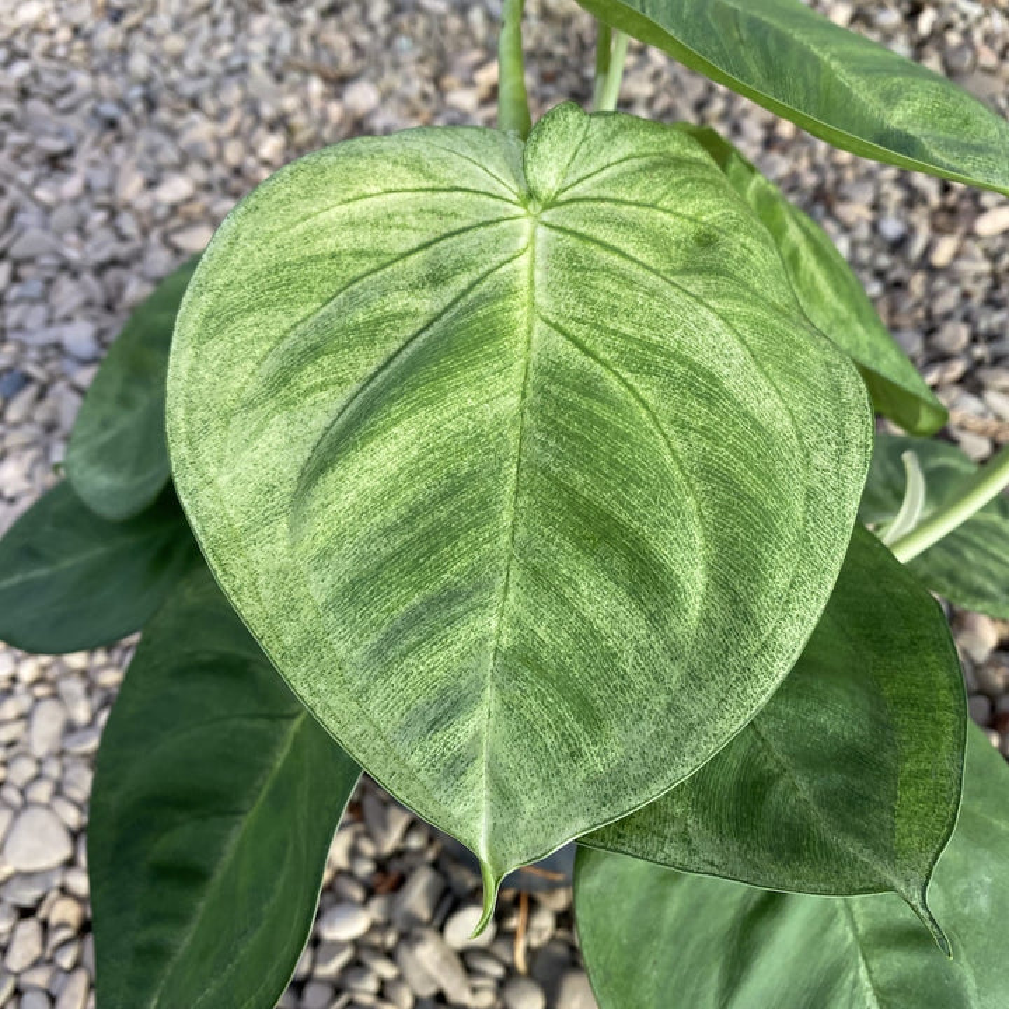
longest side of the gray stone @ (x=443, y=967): 2.6 cm
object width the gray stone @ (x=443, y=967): 1.6 cm
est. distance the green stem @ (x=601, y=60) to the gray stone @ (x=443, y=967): 27.0 cm
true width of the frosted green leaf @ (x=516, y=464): 12.0 cm
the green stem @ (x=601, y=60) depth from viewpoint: 37.9 cm
